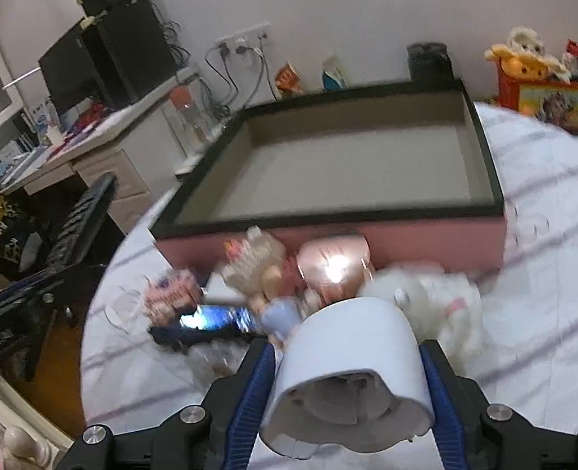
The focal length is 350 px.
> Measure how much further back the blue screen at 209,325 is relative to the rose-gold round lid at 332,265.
4.0 cm farther.
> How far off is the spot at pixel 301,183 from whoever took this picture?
It's about 35.6 cm away.
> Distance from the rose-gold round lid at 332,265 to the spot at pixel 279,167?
21.7 cm
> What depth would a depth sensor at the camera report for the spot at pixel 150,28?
It's roughly 108.7 cm from the lens.
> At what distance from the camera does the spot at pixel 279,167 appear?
It's roughly 39.6 cm from the lens.
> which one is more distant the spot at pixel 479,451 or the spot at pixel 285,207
The spot at pixel 285,207, I'd say.
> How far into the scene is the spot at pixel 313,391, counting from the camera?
I'd estimate 9.8 cm.
